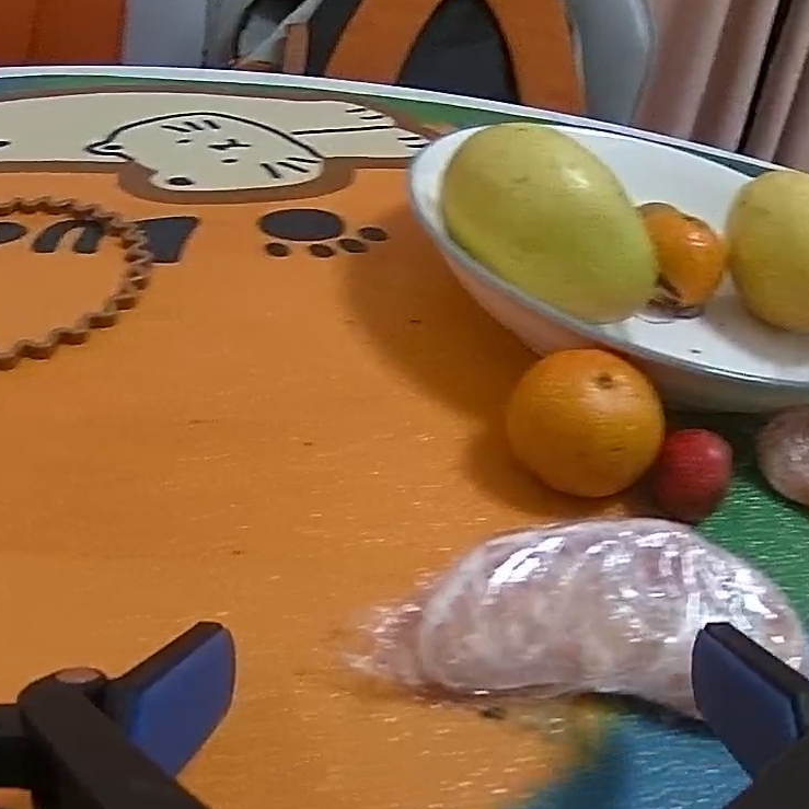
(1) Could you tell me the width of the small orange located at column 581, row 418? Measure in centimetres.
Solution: 4.2 cm
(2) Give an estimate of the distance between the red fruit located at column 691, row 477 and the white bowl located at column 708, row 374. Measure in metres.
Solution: 0.029 m
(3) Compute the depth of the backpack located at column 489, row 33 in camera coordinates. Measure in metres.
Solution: 0.733 m
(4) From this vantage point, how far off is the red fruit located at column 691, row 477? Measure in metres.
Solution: 0.220 m
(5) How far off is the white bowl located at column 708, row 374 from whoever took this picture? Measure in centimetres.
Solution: 22.2 cm
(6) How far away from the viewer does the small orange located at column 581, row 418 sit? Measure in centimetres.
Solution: 21.2 cm
